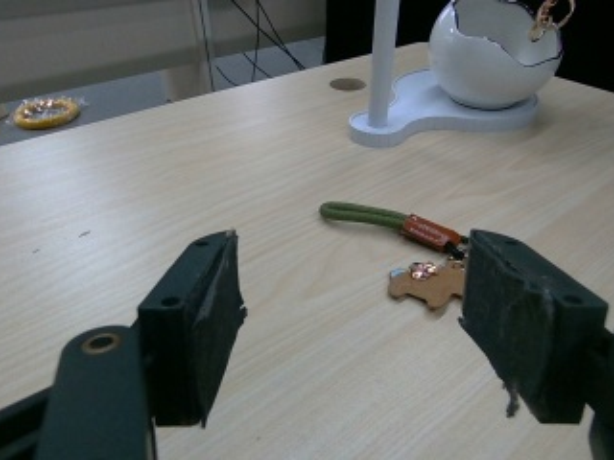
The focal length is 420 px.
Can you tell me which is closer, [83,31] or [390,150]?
[390,150]

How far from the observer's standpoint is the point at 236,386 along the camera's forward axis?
0.696 ft

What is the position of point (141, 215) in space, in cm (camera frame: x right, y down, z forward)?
(-12.9, -1.1, 32.7)

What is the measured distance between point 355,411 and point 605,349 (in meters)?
0.15

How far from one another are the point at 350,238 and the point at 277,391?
12.8 centimetres

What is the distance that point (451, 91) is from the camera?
0.44 meters

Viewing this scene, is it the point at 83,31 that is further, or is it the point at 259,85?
the point at 83,31

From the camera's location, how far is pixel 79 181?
1.209ft

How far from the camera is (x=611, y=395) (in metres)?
0.06

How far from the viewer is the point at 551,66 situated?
0.40m

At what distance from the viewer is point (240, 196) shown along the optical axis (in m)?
0.35

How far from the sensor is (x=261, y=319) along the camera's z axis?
246 millimetres

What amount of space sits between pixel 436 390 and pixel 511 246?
142 mm

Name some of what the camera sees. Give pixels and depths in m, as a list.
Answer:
- red tag [430, 230]: 0.287 m

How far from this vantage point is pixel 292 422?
0.646 ft

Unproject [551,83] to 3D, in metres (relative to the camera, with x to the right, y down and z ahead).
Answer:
(0.326, -0.195, 0.540)

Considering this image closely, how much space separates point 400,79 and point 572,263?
32.6 centimetres

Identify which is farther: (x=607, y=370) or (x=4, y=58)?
(x=4, y=58)
